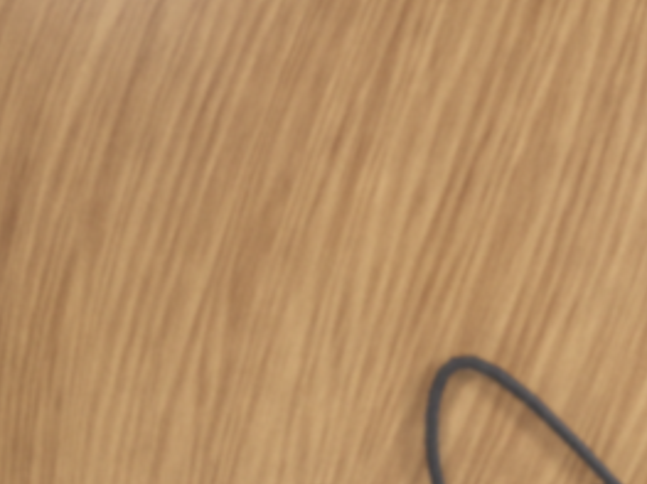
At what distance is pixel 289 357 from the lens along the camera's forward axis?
24.8 cm

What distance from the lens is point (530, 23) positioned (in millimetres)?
233

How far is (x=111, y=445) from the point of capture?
26.4cm

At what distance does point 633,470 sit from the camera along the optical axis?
0.22 m

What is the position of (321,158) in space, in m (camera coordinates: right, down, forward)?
(-0.002, -0.037, 0.247)

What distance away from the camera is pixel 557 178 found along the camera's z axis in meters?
0.23

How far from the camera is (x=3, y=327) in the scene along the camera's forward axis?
27.7 centimetres

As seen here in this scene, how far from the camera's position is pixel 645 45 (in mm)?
223

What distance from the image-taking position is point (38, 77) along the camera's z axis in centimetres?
27.6

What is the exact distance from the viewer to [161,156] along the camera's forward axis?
0.855 ft
